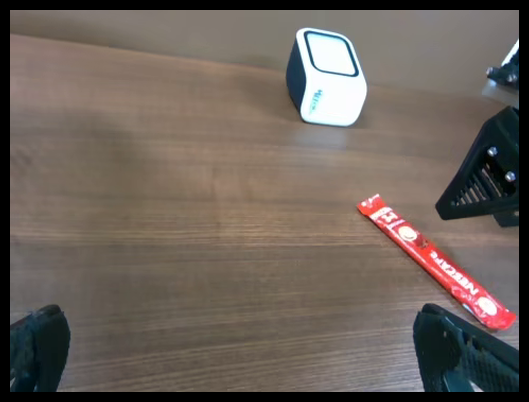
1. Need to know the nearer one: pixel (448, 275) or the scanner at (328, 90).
I'd say pixel (448, 275).
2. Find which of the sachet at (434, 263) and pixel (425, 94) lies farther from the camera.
Pixel (425, 94) is the farther one.
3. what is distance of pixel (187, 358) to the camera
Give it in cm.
It's about 20.7 cm away.
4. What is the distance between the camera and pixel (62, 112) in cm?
About 35.9 cm.
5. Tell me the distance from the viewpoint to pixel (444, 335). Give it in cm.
8.4 cm or so.
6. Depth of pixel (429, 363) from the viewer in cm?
Roughly 9.1 cm.
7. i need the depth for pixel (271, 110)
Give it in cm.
I'd say 47.6 cm.
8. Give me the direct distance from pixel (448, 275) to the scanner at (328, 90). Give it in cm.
I get 26.0 cm.
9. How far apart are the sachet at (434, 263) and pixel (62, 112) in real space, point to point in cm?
Somewhere around 40.3 cm.
